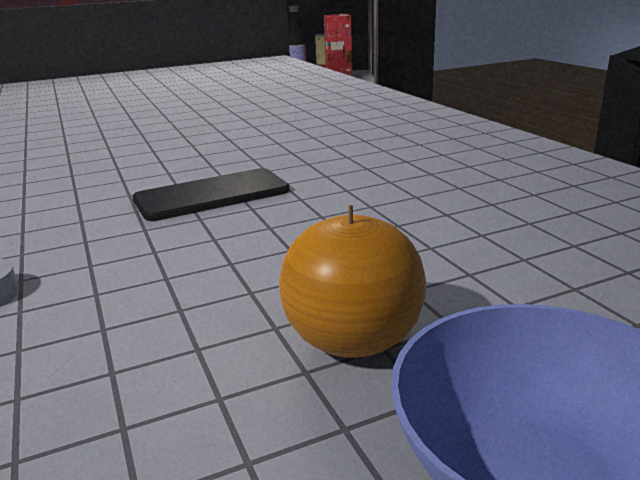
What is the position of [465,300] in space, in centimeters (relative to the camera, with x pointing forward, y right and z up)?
(39.2, 9.7, -4.0)

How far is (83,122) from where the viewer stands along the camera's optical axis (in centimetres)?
89.9

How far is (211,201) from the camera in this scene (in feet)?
1.816

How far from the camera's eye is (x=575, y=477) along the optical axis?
252 millimetres

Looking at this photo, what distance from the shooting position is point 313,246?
313mm

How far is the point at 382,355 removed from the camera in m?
0.341

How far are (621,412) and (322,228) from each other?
0.170m

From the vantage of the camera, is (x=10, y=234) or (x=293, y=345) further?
(x=10, y=234)

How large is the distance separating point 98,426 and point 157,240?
22.3cm

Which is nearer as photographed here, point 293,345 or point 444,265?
point 293,345

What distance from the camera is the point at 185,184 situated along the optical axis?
59.9cm

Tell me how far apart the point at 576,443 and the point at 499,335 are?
0.195ft

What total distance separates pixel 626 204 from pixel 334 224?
33.6 centimetres

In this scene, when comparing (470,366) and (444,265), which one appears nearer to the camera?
(470,366)

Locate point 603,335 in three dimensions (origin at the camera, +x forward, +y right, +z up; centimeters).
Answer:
(28.4, 13.6, -4.6)

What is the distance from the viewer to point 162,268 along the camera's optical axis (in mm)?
451

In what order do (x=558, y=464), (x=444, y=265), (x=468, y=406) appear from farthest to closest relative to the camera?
(x=444, y=265) > (x=468, y=406) > (x=558, y=464)

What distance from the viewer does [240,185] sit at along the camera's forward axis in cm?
58.9

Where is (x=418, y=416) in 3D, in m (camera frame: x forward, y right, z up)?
(0.259, 0.043, -0.078)

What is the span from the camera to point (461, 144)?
2.349 ft

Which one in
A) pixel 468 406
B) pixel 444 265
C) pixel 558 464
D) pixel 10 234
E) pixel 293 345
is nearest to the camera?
pixel 558 464

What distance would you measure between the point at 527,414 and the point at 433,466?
0.098 meters

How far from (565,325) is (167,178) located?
1.531ft
